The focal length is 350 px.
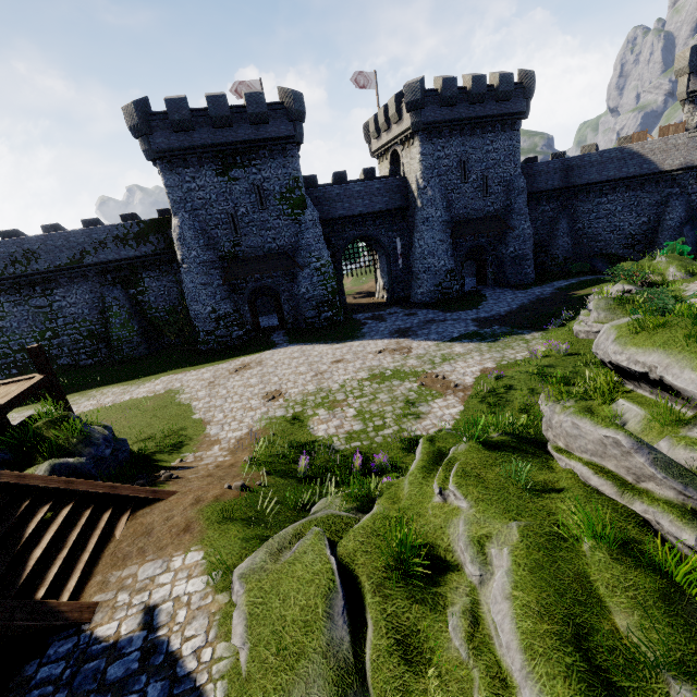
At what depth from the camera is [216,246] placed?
26.5 meters

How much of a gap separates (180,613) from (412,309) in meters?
27.0

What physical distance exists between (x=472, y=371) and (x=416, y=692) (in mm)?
13566

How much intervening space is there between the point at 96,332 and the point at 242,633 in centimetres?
3111

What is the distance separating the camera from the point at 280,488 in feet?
31.3

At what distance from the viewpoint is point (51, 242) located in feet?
84.8

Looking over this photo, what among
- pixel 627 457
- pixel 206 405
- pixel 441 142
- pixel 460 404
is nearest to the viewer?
pixel 627 457

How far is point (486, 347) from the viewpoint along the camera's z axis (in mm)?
18750

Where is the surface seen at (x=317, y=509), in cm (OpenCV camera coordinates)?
(-69, 358, 778)

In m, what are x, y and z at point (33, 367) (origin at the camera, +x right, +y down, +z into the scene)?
(-25.59, 1.55, 28.28)

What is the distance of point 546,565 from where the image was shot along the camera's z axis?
4.44 meters

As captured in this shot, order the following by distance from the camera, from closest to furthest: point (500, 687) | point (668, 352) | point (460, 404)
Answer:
point (500, 687) < point (668, 352) < point (460, 404)

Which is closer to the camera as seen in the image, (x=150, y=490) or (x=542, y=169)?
(x=150, y=490)

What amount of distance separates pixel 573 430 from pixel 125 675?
809 centimetres

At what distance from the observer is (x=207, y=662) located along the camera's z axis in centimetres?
483

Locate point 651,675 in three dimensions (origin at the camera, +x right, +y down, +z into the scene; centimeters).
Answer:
(292, 315, 336)

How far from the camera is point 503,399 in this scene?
13.5 metres

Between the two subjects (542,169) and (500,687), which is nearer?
(500,687)

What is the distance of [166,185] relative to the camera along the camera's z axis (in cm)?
2462

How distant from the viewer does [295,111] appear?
24578 mm

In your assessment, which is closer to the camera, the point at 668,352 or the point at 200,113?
the point at 668,352

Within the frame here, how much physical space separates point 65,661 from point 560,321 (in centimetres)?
2379

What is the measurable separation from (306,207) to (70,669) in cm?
2754
